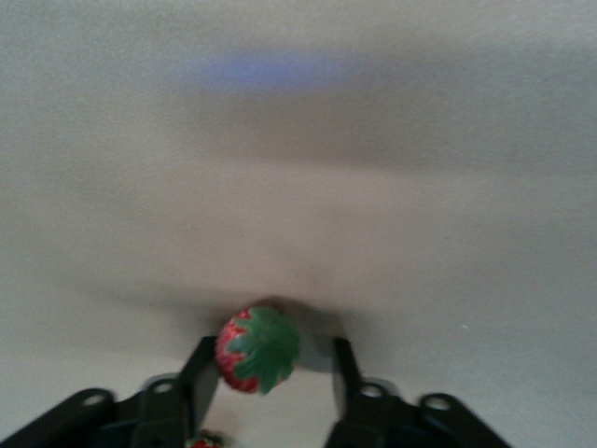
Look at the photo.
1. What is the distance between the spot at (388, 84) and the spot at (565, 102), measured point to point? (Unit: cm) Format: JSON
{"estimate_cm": 5.1}
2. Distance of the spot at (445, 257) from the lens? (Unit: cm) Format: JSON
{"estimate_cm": 12.9}
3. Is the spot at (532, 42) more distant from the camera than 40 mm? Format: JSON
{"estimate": true}
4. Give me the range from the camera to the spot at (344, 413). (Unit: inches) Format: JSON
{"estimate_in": 4.2}
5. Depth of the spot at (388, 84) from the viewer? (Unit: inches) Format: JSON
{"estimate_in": 4.1}
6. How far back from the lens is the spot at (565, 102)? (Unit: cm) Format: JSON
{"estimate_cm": 10.2}
